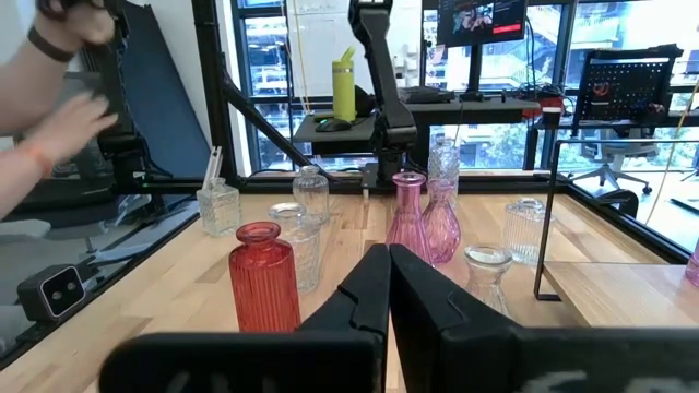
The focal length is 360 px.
Operator: What's the distance from the claw tips to the red vase near x=260, y=261?
Robot: 7.4 in
Operator: Tell me which way, left or right, the TCP should go for the ribbed pink vase near x=406, y=233.
Robot: right
Operator: Tell me the distance from the camera to the ribbed pink vase near x=406, y=233.
Robot: 15.1 in
